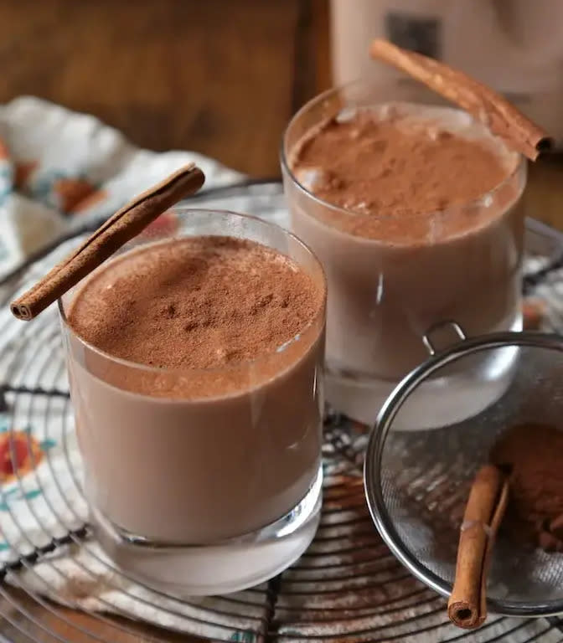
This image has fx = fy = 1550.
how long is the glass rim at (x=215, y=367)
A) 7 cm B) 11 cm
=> A
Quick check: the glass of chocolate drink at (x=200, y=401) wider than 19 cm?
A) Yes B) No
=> B
